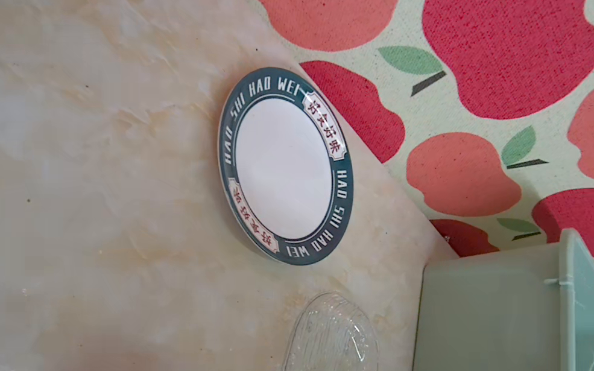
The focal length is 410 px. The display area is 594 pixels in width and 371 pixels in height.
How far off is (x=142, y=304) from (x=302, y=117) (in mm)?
244

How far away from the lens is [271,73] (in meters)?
0.41

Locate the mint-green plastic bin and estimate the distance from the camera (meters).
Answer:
(487, 340), 0.464 meters

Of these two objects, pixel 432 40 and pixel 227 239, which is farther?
pixel 432 40

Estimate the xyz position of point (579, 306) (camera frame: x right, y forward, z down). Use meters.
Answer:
(0.452, 0.618, 0.182)

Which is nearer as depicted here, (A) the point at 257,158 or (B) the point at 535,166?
(A) the point at 257,158

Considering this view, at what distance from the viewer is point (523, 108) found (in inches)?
17.91

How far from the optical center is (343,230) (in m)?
0.44

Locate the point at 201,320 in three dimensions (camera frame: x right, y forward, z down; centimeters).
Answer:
(-7.8, 32.0, 10.4)

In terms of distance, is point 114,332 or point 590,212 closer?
point 114,332

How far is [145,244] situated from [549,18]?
387mm

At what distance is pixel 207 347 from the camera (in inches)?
12.55

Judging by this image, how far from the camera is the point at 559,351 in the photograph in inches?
15.73

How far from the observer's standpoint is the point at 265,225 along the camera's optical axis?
14.87 inches

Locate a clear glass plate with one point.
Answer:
[330, 367]

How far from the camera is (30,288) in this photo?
245 millimetres

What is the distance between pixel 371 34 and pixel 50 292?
35.6 centimetres

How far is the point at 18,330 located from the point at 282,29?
0.35 m

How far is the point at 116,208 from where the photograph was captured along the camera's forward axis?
0.957 ft
